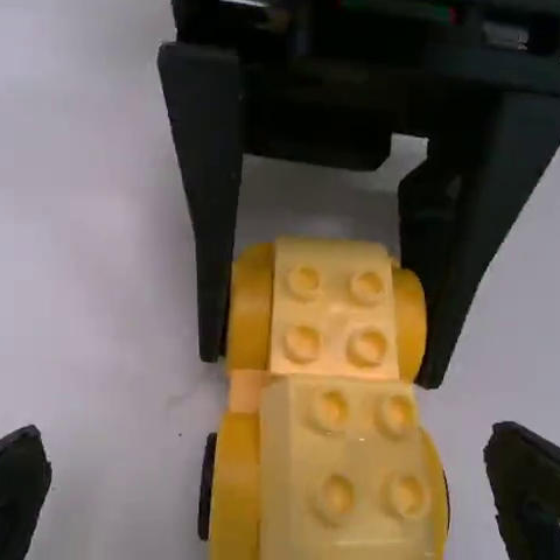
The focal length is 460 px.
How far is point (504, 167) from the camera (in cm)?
11.3
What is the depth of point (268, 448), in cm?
10.6
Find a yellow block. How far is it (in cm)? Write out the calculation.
Pixel: (345, 492)
Endpoints: (260, 467), (428, 467)
Span in pixels = 428 − 260 = 168 px
Actual span ≈ 3.7 cm
Distance = focal length × actual span / span in pixels = 460 × 3.7 / 168 = 10.1 cm
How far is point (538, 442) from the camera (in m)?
0.080
